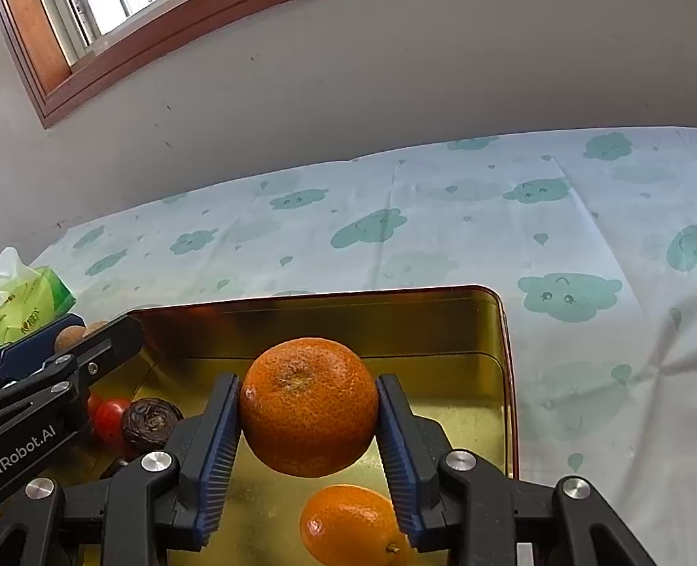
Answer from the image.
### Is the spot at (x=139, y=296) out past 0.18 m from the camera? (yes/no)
yes

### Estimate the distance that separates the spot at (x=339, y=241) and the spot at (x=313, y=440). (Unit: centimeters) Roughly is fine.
25 cm

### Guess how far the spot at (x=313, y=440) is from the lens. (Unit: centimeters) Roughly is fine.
10 cm

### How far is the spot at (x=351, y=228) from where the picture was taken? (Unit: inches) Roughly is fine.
14 in

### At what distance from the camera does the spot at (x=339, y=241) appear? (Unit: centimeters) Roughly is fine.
34 cm

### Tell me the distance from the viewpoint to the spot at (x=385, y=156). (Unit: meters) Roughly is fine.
0.45 m

